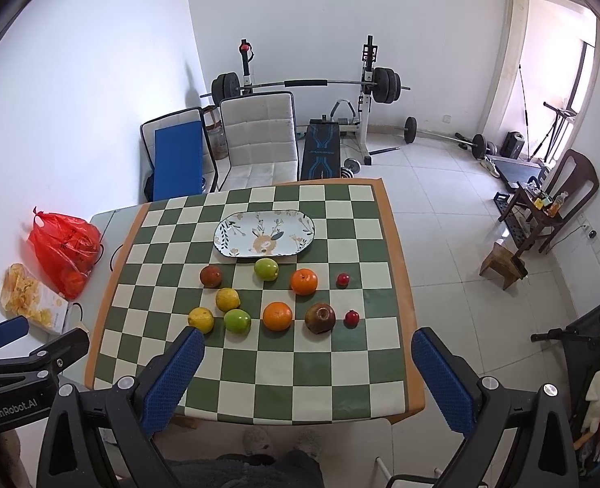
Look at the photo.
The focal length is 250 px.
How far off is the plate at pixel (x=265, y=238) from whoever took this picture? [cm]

68.7

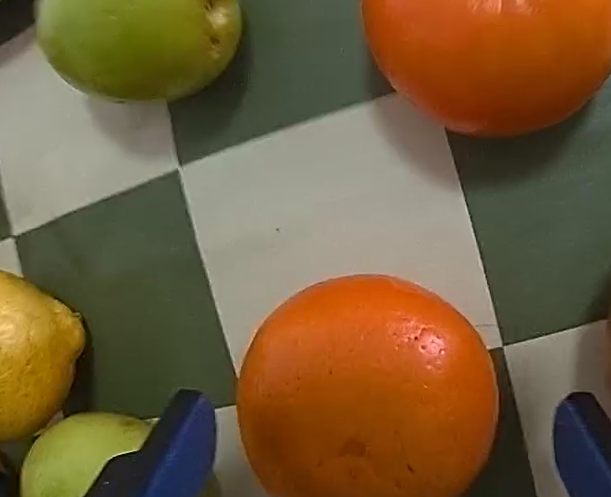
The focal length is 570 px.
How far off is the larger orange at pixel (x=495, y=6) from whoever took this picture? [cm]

10.4

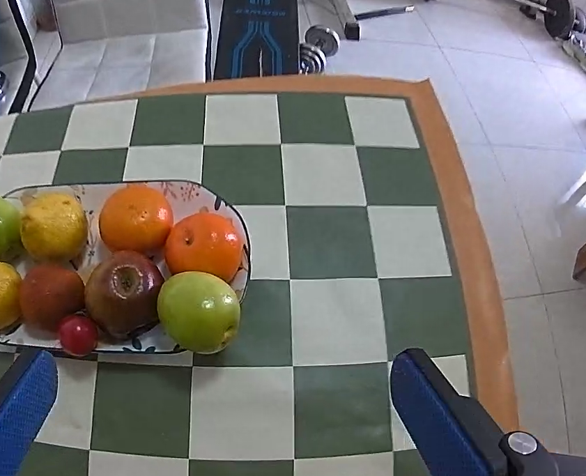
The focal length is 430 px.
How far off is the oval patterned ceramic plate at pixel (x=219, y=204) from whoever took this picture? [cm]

37.1

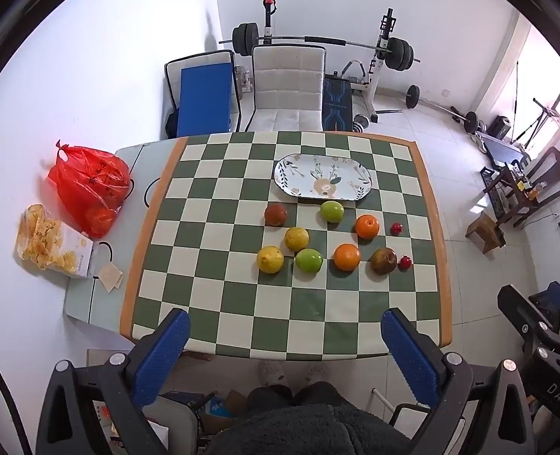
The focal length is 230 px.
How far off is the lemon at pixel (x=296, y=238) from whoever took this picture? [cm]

52.7

